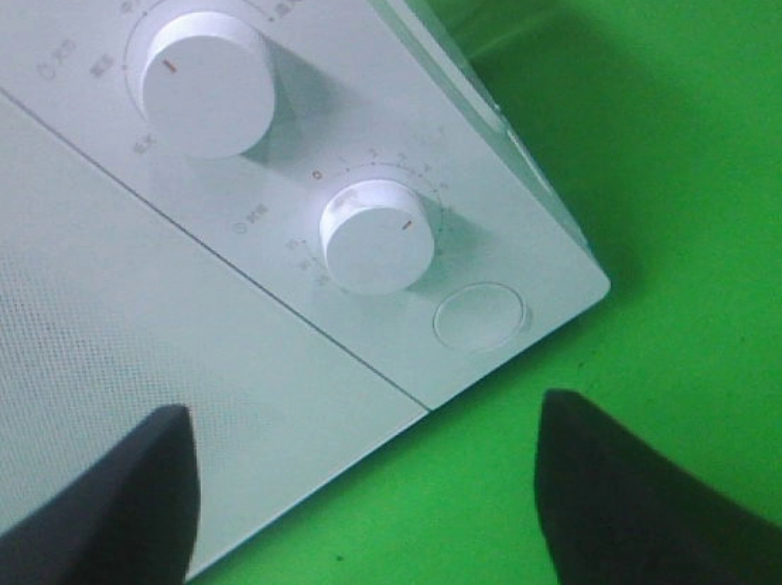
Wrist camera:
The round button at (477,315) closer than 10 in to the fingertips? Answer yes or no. yes
